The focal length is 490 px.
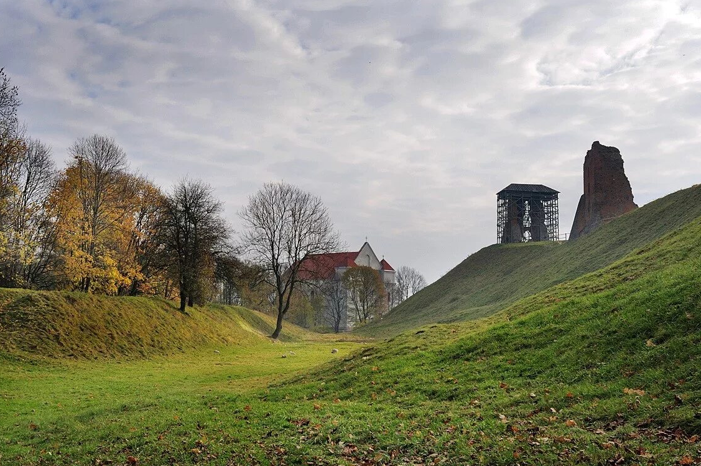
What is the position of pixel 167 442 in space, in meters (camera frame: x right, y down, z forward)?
(-3.75, 4.28, 10.06)

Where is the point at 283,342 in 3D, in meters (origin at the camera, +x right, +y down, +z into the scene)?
(-6.31, 10.41, 46.64)

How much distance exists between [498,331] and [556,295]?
5949 millimetres

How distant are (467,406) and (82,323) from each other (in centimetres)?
2437

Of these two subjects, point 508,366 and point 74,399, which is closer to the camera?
point 508,366

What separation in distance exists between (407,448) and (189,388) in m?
12.4

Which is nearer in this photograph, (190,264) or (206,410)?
(206,410)

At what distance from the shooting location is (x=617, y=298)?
1429 cm

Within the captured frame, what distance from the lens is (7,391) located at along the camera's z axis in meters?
17.1

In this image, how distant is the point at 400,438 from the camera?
8.90 metres

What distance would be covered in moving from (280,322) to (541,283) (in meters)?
24.3

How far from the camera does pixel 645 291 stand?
13.5m

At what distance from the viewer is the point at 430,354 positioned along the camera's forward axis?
16.1 metres

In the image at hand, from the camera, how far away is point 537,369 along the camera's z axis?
11.8m

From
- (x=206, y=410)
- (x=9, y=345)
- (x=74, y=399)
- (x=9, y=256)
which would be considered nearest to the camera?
(x=206, y=410)

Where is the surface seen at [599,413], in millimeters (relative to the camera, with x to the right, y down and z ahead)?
(4227, 3066, 8265)

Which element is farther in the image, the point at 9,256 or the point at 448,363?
the point at 9,256

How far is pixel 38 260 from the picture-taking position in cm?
3920

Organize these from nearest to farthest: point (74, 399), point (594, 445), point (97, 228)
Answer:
point (594, 445) → point (74, 399) → point (97, 228)

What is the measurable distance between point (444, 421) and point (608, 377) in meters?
3.52

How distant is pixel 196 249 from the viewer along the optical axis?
3930cm

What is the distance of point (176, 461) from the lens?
29.5 ft

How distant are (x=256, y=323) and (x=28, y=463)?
43764mm
